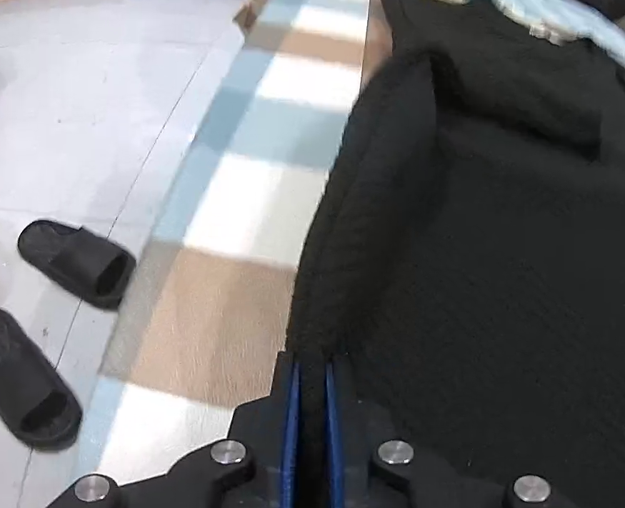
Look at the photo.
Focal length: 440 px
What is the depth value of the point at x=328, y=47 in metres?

Somewhere near 0.374 m.

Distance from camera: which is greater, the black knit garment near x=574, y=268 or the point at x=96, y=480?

The black knit garment near x=574, y=268 lies farther out.

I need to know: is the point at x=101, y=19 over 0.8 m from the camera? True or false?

true

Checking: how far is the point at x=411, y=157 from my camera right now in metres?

Maybe 0.197 m.

